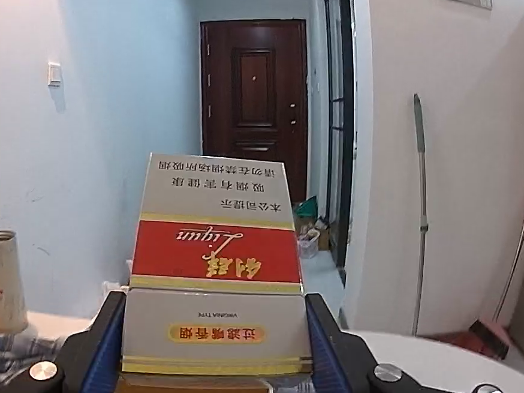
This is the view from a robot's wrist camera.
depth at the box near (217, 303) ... 10.7 cm
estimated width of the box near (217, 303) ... 5.3 cm
